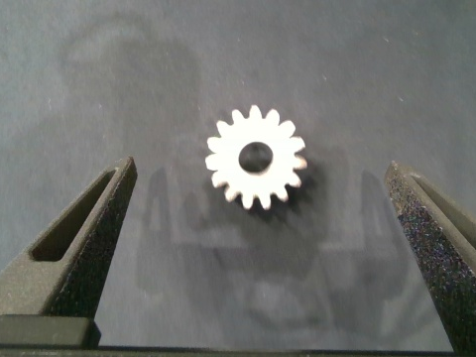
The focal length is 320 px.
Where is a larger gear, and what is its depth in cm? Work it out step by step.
Position in the image: (255, 184)
Opposite edges: (214, 172), (303, 141)
Apparent size = sqrt((303 - 214)^2 + (172 - 141)^2) = 94 px
True size: about 4.1 cm
Distance = focal length * true size / apparent size = 320 * 4.1 / 94 = 14.0 cm
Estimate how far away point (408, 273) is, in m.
0.162
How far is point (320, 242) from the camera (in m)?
0.163
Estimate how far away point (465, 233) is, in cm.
9.1
